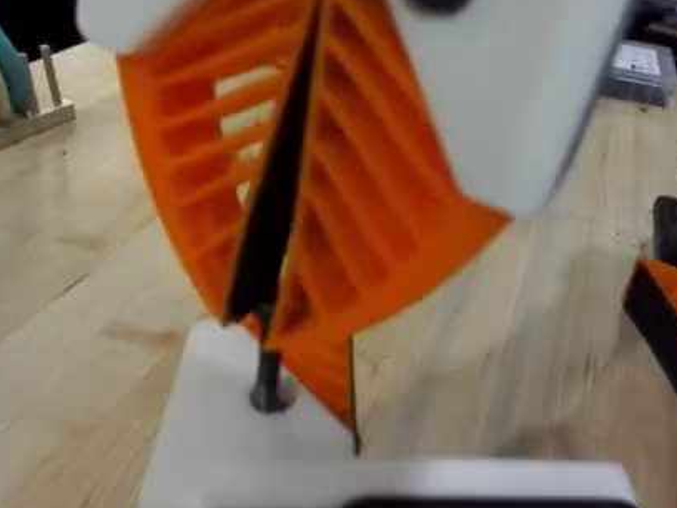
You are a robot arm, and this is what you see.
In camera coordinates, the spot at pixel [185, 94] has a depth of 126mm.
The spot at pixel [604, 370] lies at roughly 391mm from the camera.
From where the picture was taken, the spot at pixel [152, 387] is about 353mm away.
Seen from the camera, the spot at pixel [125, 298] lies further off than the spot at pixel [415, 249] by about 301mm.
The distance between the lens and the spot at pixel [115, 353] is 370mm.
The camera sees the spot at pixel [641, 430] at a depth of 354mm.
